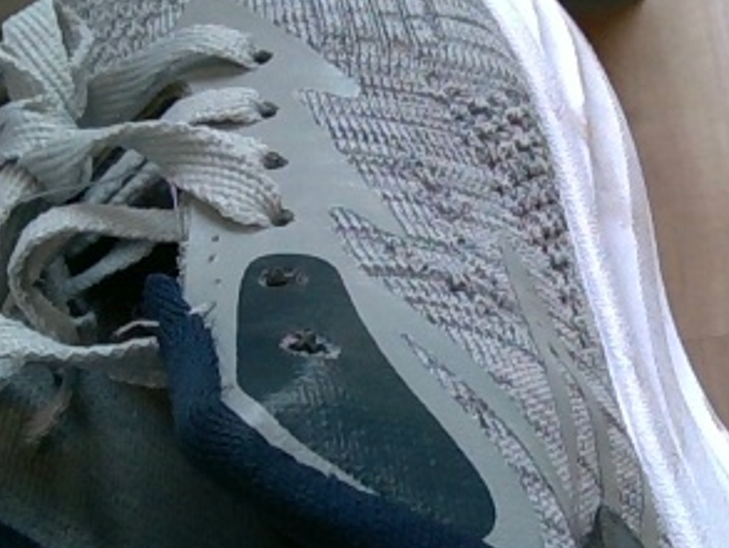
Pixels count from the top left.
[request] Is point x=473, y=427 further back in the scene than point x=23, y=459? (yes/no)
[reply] no
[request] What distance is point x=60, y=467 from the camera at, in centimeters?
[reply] I'd say 13.0 centimeters.
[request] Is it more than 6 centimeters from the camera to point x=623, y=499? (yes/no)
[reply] yes
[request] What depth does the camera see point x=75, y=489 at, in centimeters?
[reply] I'd estimate 12.9 centimeters.
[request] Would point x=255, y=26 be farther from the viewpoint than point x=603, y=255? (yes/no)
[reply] yes
